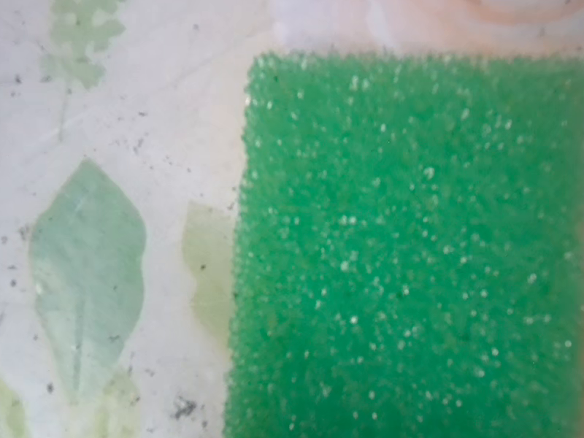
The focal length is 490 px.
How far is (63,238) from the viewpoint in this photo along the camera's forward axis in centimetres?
13.2

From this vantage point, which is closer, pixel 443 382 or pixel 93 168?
pixel 443 382

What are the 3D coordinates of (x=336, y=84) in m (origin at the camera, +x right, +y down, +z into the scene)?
(0.010, -0.025, 0.103)

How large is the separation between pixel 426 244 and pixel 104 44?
0.320ft

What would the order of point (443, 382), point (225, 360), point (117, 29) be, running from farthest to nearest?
point (117, 29), point (225, 360), point (443, 382)

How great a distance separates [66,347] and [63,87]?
2.44 inches

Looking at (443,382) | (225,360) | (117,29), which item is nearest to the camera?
(443,382)

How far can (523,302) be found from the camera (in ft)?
0.280

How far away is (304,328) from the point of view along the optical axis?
95mm

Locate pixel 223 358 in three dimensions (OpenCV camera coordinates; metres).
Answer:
(-0.016, 0.032, 0.117)

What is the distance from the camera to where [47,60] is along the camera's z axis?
14.3 cm

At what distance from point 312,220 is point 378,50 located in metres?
0.048

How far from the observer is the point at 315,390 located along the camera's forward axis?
9.2cm

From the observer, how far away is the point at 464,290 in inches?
3.49

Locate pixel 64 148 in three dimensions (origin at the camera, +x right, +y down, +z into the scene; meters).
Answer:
(-0.056, -0.015, 0.137)

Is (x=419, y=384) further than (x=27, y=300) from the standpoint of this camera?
No

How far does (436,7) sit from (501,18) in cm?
1.6

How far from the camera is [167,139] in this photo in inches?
5.16

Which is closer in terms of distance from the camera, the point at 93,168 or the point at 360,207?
the point at 360,207

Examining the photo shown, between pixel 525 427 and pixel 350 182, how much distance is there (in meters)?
0.054

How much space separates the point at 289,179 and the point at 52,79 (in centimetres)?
7.6

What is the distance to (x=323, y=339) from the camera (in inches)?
3.68

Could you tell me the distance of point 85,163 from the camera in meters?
0.135
